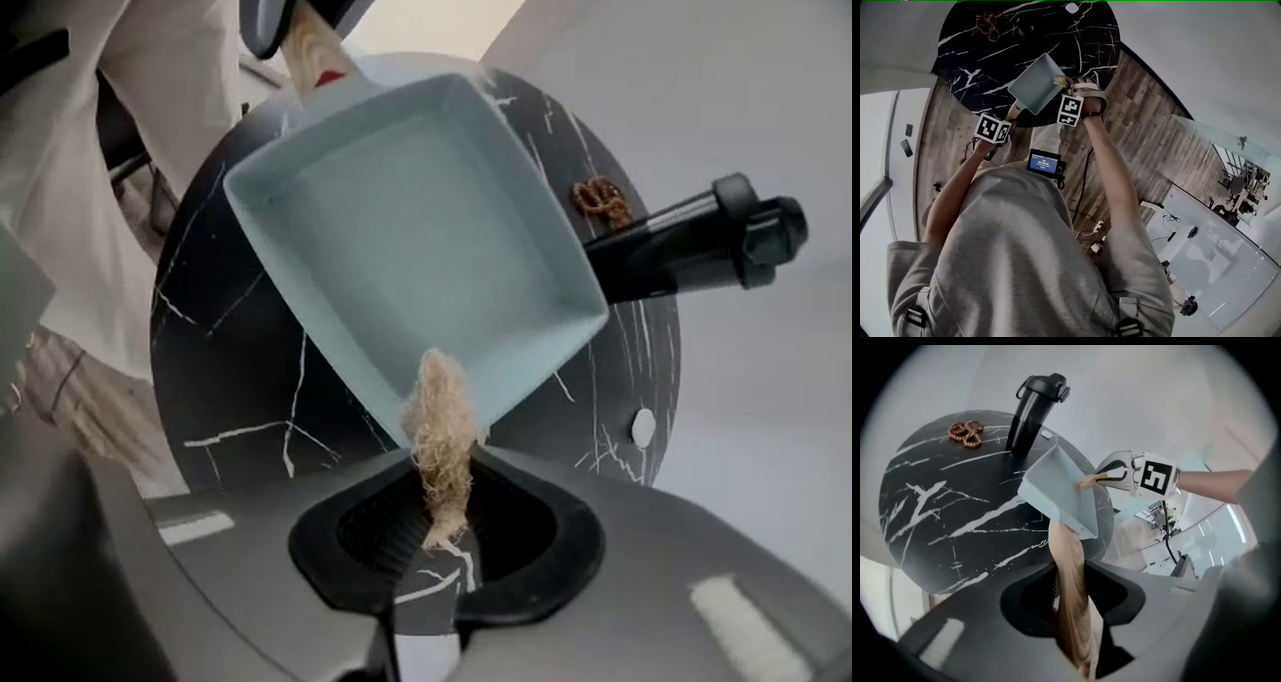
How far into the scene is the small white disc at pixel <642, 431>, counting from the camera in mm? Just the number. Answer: 256
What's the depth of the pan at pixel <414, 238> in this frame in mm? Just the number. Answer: 151
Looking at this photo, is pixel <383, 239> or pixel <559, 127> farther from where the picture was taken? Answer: pixel <559, 127>
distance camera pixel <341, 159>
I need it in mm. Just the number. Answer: 128
